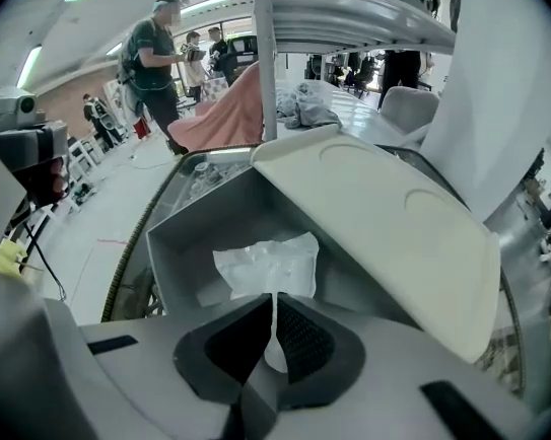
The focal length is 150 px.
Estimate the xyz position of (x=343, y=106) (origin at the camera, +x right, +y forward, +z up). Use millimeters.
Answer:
(367, 667, 609)

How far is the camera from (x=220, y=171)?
0.28 m

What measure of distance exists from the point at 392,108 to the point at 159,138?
3197mm

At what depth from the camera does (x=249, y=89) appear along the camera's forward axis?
688mm

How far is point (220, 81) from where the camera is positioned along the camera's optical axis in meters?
1.49

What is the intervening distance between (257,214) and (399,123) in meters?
0.81

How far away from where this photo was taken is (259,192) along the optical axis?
0.18m

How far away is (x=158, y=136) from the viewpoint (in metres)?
2.20

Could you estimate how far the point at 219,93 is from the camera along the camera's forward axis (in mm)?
1619

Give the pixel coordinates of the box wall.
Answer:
(195, 219)

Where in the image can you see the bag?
[266,261]

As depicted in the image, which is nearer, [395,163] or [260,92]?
[395,163]

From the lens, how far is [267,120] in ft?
1.13

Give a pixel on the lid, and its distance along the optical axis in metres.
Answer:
(403, 232), 0.092 metres

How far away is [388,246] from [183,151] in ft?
5.97

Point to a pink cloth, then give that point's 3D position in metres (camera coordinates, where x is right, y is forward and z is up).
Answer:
(230, 111), at (-0.258, 0.745, 0.625)

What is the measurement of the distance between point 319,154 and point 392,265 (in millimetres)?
124

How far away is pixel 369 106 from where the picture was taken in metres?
0.70

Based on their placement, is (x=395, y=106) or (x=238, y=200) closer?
(x=238, y=200)

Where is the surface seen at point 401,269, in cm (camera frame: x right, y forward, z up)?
(8.0, 7.9, -3.2)

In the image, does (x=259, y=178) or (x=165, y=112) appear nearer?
(x=259, y=178)
